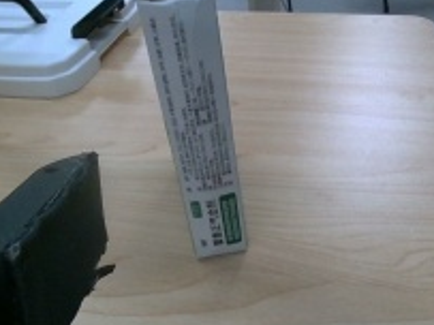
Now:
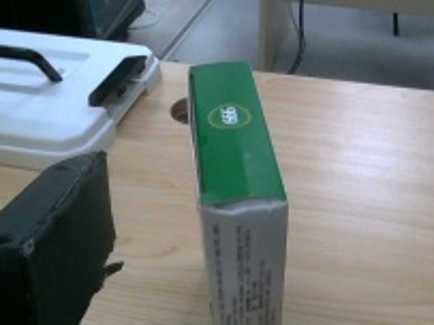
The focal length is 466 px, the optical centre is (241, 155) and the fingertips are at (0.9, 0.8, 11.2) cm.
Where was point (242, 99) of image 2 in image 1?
out of view
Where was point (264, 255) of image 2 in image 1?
[201, 54]
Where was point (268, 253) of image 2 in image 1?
[204, 52]
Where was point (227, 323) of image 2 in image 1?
[183, 144]
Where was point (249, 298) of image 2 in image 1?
[196, 108]
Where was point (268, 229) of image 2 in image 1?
[200, 22]
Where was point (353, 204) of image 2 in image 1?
[328, 104]
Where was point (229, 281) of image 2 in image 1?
[176, 87]
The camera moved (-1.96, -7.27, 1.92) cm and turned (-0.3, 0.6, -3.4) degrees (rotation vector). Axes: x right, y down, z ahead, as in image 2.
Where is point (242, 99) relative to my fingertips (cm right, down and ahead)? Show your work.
In image 1: out of view, so can't triangulate
Depth by eye ≈ 18.5 cm
Right of the camera = (x − centre x) × depth / focal length = (242 − 241) × 18.5 / 466 = 0.0 cm
Down from the camera = (y − centre y) × depth / focal length = (99 − 155) × 18.5 / 466 = -2.2 cm
Offset = (right, down, depth) − fingertips = (0.0, -2.2, 18.5) − (0.9, 0.8, 11.2) = (-0.9, -3.0, 7.3) cm
Would closing now pinch that exact spot? no
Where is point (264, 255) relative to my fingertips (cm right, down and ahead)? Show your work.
In image 1: (201, 54)
Lens distortion: small
Corrected for the turn = (201, 54) rotated by (0.3, -0.6, 3.4) degrees = (202, 49)
Disparity in y = 49 − 255 = -206 px
Pixels from centre = 49 − 155 = -106 px
Depth = (focal length × move down − pixels from centre × move ahead) / disparity = (466 × (-7.27) − (-106) × 1.92) / (-206) = (-3387.82 − (-203.52)) / (-206) = -3184.3 / (-206) = 15.5 cm
Right of the camera = (x − centre x) × depth / focal length = (264 − 241) × 15.5 / 466 = 0.8 cm
Down from the camera = (y − centre y) × depth / focal length = (255 − 155) × 15.5 / 466 = 3.3 cm
Offset = (right, down, depth) − fingertips = (0.8, 3.3, 15.5) − (0.9, 0.8, 11.2) = (-0.1, 2.5, 4.3) cm
Would closing now pinch that exact spot? no
